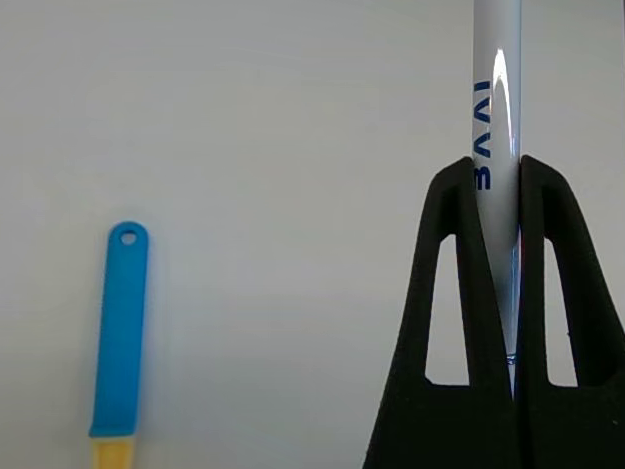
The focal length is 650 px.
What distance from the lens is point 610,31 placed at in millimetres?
376

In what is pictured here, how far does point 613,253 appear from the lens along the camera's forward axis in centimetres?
35.3

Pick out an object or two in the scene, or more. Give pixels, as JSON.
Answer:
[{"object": "pen", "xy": [497, 45]}]

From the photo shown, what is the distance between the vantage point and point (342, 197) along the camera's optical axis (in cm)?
33.8

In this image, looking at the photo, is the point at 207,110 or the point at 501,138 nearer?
the point at 501,138

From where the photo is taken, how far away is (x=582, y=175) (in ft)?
1.173

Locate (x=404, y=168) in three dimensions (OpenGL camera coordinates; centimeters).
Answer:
(5.0, 3.6, -34.5)

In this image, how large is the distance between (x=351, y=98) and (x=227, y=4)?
0.264 ft

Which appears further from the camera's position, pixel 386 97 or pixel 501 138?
pixel 386 97

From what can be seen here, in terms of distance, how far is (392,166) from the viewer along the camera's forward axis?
1.129 feet

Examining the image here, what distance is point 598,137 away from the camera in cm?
36.3

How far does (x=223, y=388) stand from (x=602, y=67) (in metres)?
0.284

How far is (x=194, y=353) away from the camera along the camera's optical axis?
317mm

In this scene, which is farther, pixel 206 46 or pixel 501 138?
pixel 206 46

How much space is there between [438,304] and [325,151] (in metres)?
0.100

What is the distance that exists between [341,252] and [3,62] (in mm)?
181

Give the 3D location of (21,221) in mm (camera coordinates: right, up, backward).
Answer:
(-128, 6, -317)

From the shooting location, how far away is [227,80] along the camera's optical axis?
0.340 meters
